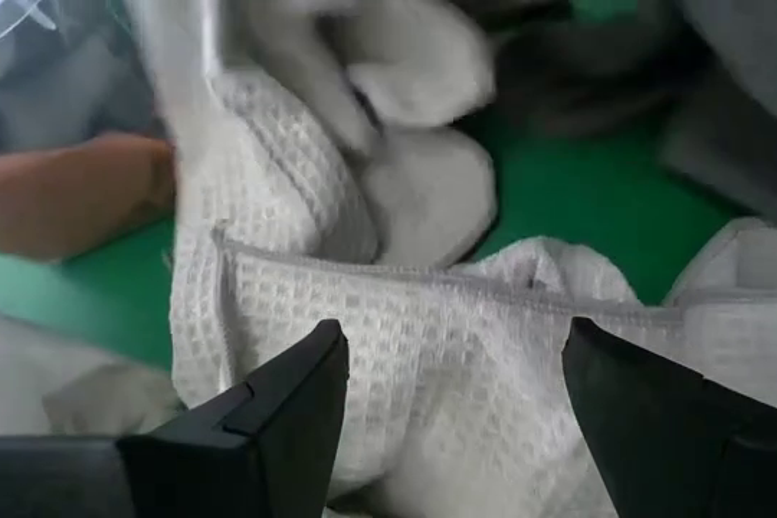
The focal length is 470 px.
the orange towel @ (64, 194) left-right relation to gripper	left
hand lateral shift for the light waffle-weave towel @ (422, 346) (centimetres; positive means right)	-0.7
the light waffle-weave towel @ (422, 346) up/down offset (gripper frame) (centimetres; use signs: + is up)	-2.1
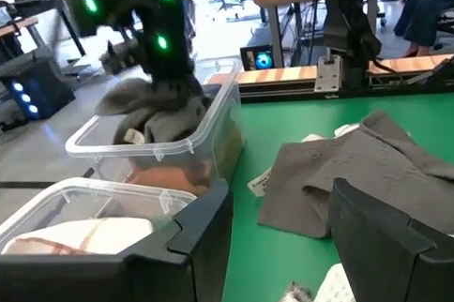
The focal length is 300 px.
the white towel @ (75, 234) left-right relation to gripper	left
hand lateral shift for the orange towel @ (169, 174) (centimetres; use signs: + is right)	-11.0
the white towel @ (75, 234) up/down offset (gripper frame) (centimetres; positive means up)	-11.5
